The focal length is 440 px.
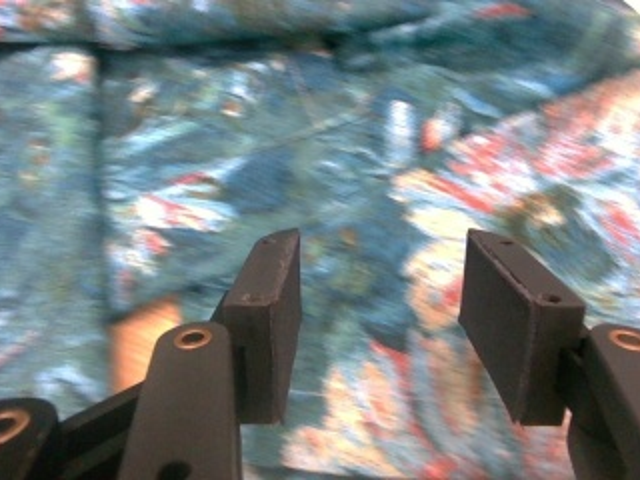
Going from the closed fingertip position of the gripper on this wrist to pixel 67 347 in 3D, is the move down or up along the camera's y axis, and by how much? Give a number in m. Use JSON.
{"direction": "down", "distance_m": 0.023}

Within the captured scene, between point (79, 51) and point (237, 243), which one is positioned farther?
point (79, 51)

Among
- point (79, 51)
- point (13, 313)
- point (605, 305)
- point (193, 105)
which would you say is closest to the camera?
point (605, 305)

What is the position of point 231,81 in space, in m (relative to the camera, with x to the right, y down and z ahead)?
(-0.035, -0.063, 0.175)

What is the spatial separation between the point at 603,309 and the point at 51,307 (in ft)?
0.533

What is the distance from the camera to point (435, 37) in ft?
0.551

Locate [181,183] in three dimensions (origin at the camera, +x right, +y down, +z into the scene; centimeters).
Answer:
(-4.8, -2.0, 15.3)

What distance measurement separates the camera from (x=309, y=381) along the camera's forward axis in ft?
0.383

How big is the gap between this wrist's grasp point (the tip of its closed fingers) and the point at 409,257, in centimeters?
1.9

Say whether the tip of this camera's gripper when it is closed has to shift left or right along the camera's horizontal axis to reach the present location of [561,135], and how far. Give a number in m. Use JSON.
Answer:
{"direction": "right", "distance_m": 0.065}

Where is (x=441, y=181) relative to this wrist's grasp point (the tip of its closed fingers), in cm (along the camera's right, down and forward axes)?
(2.4, -2.8, 2.7)

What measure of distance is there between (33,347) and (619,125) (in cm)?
19.7

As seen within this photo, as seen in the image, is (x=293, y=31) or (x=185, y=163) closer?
(x=185, y=163)

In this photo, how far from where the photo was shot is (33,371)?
0.128 m

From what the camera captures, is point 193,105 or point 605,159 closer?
point 605,159

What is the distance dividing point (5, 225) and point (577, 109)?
20.2 centimetres

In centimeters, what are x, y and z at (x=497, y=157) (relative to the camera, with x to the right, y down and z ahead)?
(5.9, -2.7, 14.0)

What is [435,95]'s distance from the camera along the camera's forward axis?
0.513 feet

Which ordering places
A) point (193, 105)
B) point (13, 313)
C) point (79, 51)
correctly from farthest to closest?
1. point (79, 51)
2. point (193, 105)
3. point (13, 313)

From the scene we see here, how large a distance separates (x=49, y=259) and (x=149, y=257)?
3.5 centimetres

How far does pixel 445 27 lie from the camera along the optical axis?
0.163 meters

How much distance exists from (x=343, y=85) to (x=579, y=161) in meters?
0.087

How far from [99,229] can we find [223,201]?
0.139ft

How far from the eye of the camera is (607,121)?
14.0 cm

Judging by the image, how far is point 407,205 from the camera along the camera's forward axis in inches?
5.30

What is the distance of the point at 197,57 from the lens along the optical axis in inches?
7.25

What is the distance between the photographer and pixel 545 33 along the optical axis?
0.519ft
